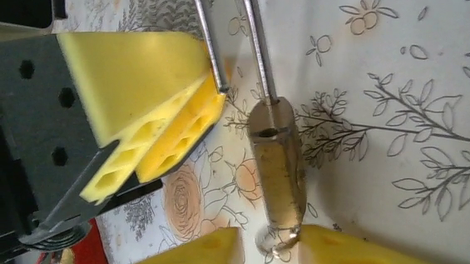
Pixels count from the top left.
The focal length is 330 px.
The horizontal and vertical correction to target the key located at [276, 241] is 0.2 cm right and 1.5 cm down.
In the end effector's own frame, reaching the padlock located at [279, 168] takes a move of 0.2 cm right, 2.4 cm up and 0.2 cm forward.
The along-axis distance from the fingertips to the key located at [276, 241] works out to 1.5 cm.
